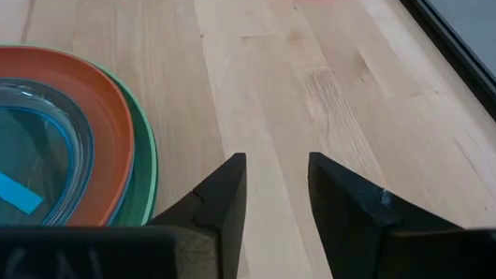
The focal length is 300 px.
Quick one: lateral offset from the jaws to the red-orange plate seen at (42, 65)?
17.4 centimeters left

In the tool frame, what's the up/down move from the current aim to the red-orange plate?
0.7 centimeters up

